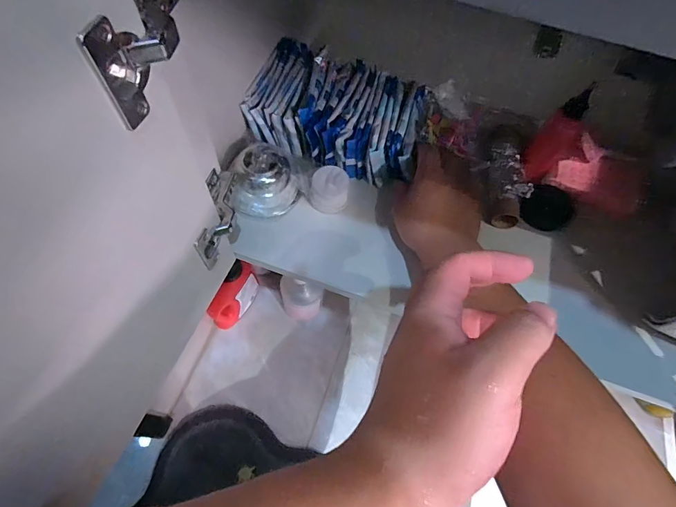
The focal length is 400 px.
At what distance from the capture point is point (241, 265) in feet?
2.22

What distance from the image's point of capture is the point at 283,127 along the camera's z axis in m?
0.50

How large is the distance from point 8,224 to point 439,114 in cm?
49.3

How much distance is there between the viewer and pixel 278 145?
53.5cm

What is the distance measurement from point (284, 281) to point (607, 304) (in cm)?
47.5

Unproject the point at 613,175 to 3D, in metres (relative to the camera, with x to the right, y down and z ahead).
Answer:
(0.352, -0.100, 0.506)

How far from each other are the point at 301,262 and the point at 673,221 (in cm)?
44.4

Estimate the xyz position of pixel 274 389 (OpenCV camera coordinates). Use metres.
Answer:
(-0.118, 0.253, 0.738)

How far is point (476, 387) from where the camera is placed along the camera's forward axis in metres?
0.17

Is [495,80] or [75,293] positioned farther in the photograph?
[495,80]

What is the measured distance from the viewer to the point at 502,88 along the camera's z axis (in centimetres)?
52.9

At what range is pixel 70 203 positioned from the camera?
0.23 metres

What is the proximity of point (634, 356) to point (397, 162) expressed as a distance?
35.7 centimetres

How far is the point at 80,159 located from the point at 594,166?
1.845 feet

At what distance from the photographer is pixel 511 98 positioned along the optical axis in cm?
52.9

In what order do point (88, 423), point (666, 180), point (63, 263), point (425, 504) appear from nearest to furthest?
point (425, 504), point (63, 263), point (88, 423), point (666, 180)

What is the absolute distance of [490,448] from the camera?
0.558 ft

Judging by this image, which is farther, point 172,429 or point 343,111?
point 172,429

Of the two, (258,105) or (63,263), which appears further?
(258,105)

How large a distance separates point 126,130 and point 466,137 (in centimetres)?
43.4

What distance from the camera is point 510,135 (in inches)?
20.92

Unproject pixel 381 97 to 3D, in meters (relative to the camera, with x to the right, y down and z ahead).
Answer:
(0.057, -0.204, 0.517)

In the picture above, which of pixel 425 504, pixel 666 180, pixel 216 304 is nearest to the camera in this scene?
pixel 425 504
